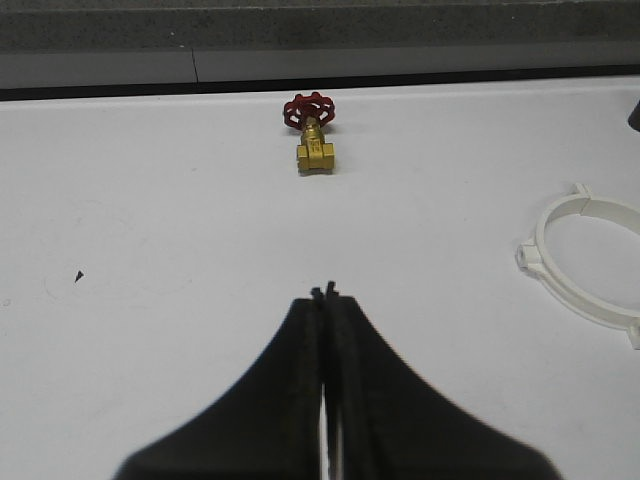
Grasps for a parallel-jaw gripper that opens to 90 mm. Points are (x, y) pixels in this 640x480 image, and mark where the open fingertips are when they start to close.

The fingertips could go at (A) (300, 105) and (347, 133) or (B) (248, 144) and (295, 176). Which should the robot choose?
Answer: A

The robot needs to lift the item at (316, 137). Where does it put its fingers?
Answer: [[289, 140], [332, 134]]

